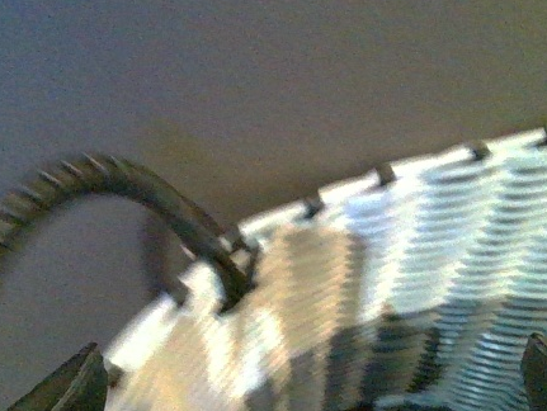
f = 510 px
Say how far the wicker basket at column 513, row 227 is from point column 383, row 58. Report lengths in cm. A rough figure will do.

11 centimeters

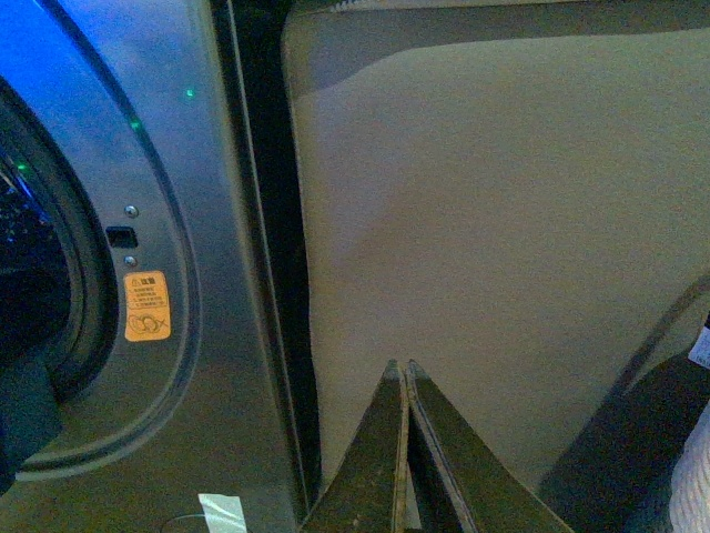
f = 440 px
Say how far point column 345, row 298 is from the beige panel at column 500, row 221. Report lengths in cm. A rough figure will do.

12 centimeters

